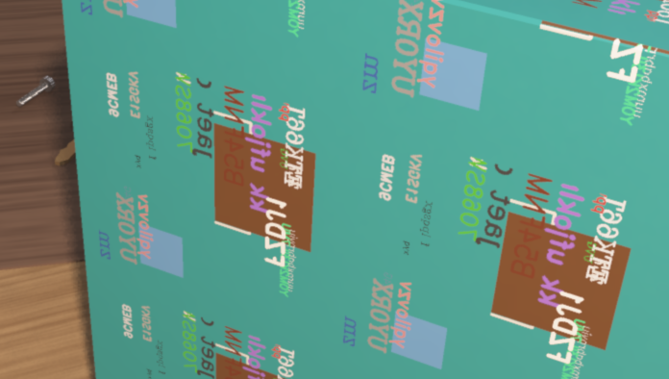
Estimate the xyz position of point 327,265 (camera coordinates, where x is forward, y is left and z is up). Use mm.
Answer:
(253, 2, -17)

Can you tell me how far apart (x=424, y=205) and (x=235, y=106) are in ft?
0.151

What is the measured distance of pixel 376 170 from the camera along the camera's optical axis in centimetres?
23.3

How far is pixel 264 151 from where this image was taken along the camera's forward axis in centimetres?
24.4

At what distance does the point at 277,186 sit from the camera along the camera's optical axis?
0.810ft

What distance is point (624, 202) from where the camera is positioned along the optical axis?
211 mm

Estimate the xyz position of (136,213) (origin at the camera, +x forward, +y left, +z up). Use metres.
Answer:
(0.271, 0.048, -0.006)

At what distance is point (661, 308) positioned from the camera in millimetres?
219

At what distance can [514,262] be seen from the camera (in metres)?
0.229

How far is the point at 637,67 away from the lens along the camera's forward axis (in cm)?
19.6

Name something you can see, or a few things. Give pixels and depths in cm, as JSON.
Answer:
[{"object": "bolt", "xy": [44, 86], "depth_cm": 52.6}]

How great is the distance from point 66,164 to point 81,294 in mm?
87

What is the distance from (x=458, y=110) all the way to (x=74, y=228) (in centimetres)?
26.1

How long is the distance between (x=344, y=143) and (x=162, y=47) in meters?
0.045

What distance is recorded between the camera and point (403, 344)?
25.5 centimetres
